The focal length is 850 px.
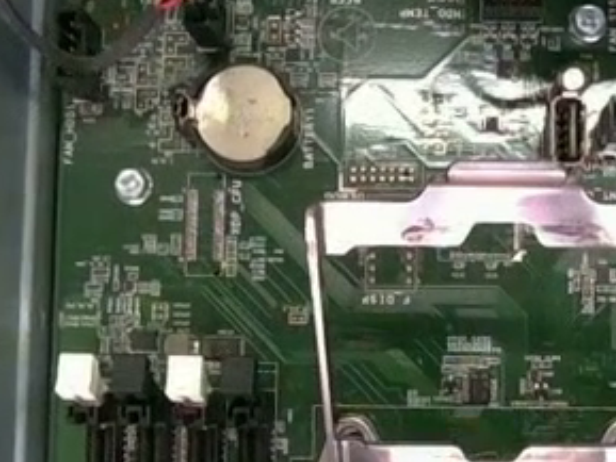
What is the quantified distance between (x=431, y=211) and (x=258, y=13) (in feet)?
0.260

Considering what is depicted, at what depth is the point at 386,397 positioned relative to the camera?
0.557ft

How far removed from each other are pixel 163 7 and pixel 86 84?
0.029 m

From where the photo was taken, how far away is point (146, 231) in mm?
184

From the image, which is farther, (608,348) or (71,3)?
(71,3)

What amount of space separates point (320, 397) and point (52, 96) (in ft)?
0.276

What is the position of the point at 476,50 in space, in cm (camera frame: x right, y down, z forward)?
(3.5, -3.8, 18.0)

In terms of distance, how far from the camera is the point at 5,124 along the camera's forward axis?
6.90 inches

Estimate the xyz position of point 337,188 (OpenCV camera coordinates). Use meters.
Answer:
(0.007, -0.009, 0.179)

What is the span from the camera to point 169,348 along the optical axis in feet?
0.583

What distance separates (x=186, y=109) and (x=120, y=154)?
19 millimetres

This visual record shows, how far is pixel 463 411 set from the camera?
16.7 cm

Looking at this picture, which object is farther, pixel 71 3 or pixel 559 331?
pixel 71 3

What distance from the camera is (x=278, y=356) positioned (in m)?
0.175

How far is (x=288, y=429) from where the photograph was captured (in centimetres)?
17.2

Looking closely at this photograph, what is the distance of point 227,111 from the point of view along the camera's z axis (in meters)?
0.179

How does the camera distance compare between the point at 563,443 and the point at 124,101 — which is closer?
the point at 563,443

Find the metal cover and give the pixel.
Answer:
(497,203)
